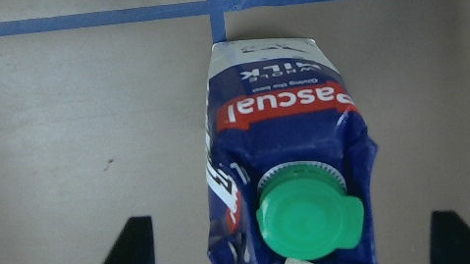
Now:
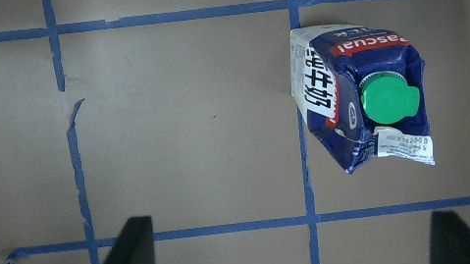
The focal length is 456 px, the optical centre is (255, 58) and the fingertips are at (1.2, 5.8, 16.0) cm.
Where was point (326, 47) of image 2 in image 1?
[213, 106]
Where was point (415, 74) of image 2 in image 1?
[359, 169]
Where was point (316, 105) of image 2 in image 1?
[216, 182]
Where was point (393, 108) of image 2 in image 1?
[315, 235]
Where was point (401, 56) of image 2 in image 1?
[336, 133]
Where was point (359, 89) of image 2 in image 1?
[255, 197]
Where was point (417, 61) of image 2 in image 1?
[363, 144]
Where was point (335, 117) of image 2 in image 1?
[236, 213]
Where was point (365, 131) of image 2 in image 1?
out of view
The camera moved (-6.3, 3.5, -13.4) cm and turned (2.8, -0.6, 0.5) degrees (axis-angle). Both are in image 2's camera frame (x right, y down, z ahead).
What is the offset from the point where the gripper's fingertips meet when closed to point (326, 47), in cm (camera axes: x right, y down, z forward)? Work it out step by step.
In image 1: (213, 106)
Lens distortion: small
With the camera's turn undone = (213, 106) rotated by (-2.8, 0.6, -0.5) degrees = (218, 129)
Disparity in x = 218 - 326 = -108 px
Pixels from centre = 218 - 255 = -37 px
Depth = (focal length * move right - pixels from centre * move ahead) / disparity = (456 * (-6.3) - (-37) * (-13.4)) / (-108) = (-2872.8 - 495.8) / (-108) = -3368.6 / (-108) = 31.2 cm
Right of the camera = (x - centre x) * depth / focal length = (326 - 255) * 31.2 / 456 = 4.9 cm
Down from the camera = (y - centre y) * depth / focal length = (47 - 58) * 31.2 / 456 = -0.8 cm
From the fingertips = (right, down, depth) - fingertips = (4.9, -0.8, 31.2) - (1.2, 5.8, 16.0) = (3.7, -6.6, 15.2) cm
If I closed now, would that point be between the fingertips? no
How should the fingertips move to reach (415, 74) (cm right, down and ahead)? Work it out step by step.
In image 1: (359, 169)
Lens distortion: small
With the camera's turn undone = (359, 169) rotated by (-2.8, 0.6, -0.5) degrees = (367, 192)
Disparity in y = 192 - 74 = 118 px
Pixels from centre = 192 - 58 = 134 px
Depth = (focal length * move down - pixels from centre * move ahead) / disparity = (456 * 3.5 - 134 * (-13.4)) / 118 = (1596 - (-1795.6)) / 118 = 3391.6 / 118 = 28.7 cm
Right of the camera = (x - centre x) * depth / focal length = (415 - 255) * 28.7 / 456 = 10.1 cm
Down from the camera = (y - centre y) * depth / focal length = (74 - 58) * 28.7 / 456 = 1.0 cm
From the fingertips = (right, down, depth) - fingertips = (10.1, 1.0, 28.7) - (1.2, 5.8, 16.0) = (8.9, -4.8, 12.7) cm
If I closed now, would that point be between the fingertips? no
